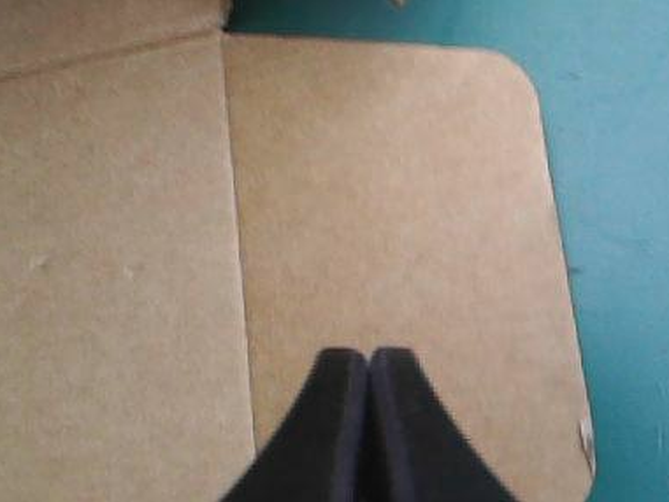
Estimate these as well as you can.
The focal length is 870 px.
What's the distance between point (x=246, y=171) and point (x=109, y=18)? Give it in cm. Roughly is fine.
It comes to 8 cm.
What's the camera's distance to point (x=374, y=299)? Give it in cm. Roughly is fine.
I'd estimate 25 cm.
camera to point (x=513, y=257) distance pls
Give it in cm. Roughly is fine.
I'd estimate 24 cm.
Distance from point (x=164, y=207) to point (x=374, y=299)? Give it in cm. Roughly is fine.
Roughly 7 cm in a straight line.
